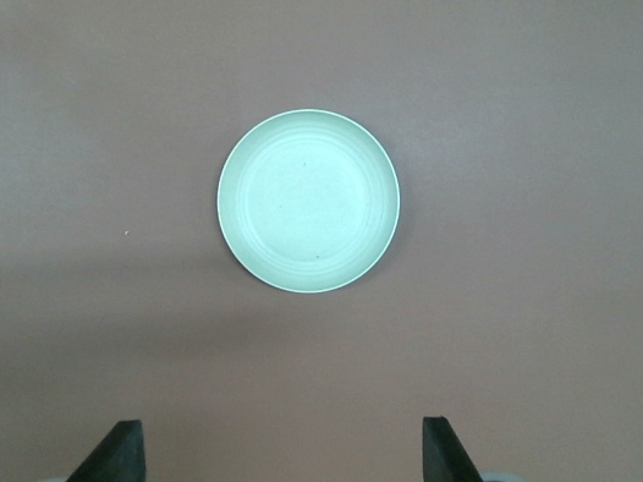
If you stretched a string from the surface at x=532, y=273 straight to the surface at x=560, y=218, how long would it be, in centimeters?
7.9 centimeters
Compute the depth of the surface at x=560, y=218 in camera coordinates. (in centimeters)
61.0 centimeters
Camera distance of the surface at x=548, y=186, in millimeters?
606 millimeters
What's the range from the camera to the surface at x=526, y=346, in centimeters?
62.9 centimeters
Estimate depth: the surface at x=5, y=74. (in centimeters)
58.2 centimeters
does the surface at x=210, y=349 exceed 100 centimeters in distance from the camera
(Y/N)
N
